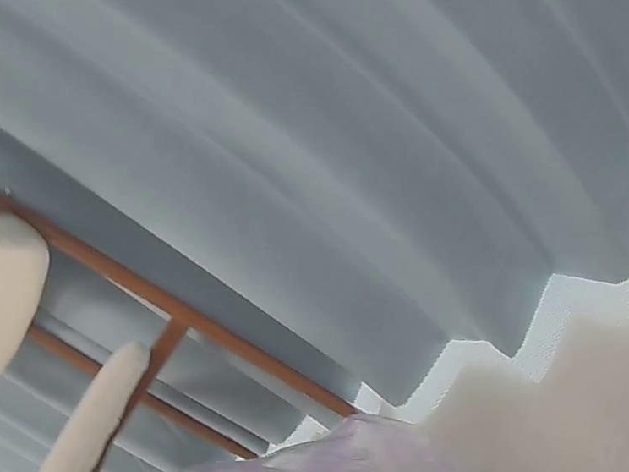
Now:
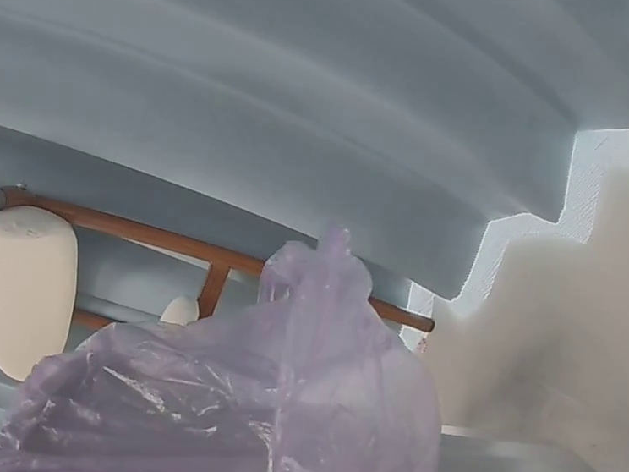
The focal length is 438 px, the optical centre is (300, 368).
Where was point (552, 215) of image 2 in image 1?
[511, 349]
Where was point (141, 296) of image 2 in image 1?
[98, 329]
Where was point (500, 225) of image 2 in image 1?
[459, 347]
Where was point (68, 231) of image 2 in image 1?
[43, 249]
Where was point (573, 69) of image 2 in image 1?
[560, 215]
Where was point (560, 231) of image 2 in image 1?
[515, 365]
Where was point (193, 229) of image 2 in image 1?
[163, 281]
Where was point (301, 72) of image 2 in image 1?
[300, 161]
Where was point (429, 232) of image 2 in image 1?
[389, 338]
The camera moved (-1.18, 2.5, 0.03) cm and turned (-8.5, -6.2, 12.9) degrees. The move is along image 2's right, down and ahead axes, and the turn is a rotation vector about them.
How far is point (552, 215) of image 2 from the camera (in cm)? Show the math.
Same point in image 1: (511, 349)
Lens distortion: too large to triangulate
Depth by eye: about 51.3 cm
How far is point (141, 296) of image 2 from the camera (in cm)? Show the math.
Same point in image 1: (98, 329)
Lens distortion: too large to triangulate
Depth by eye: about 80.9 cm
